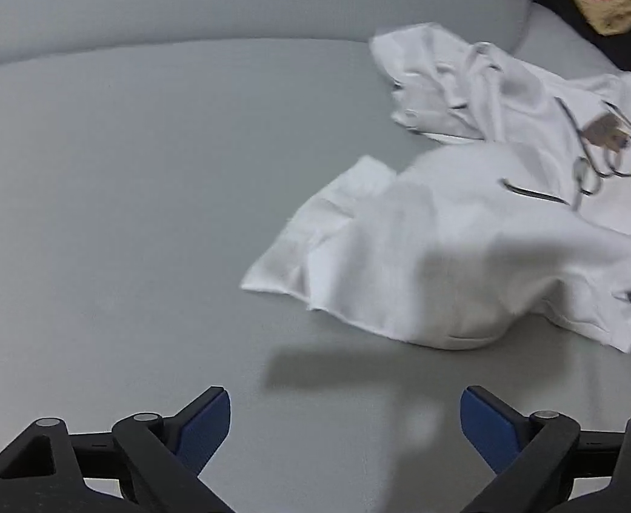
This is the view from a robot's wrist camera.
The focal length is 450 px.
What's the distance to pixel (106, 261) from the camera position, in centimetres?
Looking through the camera, pixel (106, 261) is about 25.2cm away.
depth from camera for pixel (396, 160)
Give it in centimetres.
The distance from the camera to pixel (396, 160) is 33.3cm.
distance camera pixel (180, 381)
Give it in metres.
Along the camera's viewing axis, pixel (180, 381) is 0.210m out.
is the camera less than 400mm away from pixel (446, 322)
Yes.
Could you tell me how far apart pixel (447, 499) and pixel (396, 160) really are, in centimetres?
Pixel (447, 499) and pixel (396, 160) sit about 23.9cm from each other.
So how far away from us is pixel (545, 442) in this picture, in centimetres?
Relative to the camera, pixel (545, 442) sits at a depth of 7.0cm.
